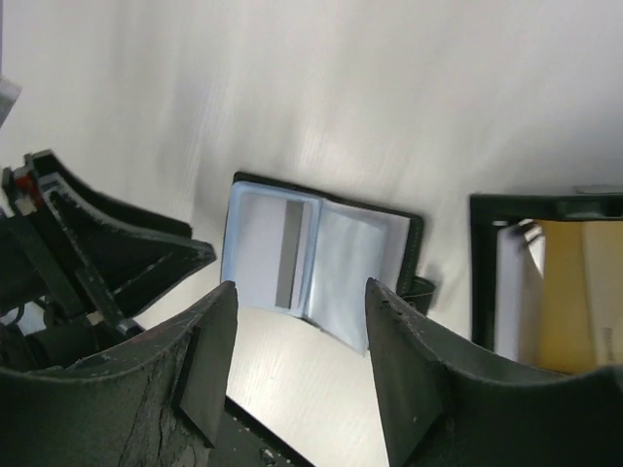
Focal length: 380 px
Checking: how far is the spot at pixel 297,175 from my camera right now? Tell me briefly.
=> Roughly 29.0 centimetres from the viewpoint.
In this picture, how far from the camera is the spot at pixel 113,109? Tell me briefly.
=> 38.5 centimetres.
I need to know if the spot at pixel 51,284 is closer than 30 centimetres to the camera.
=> yep
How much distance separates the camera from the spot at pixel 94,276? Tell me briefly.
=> The camera is 22.5 centimetres from the spot at pixel 94,276.
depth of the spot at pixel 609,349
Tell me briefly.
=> 19.1 centimetres, roughly.
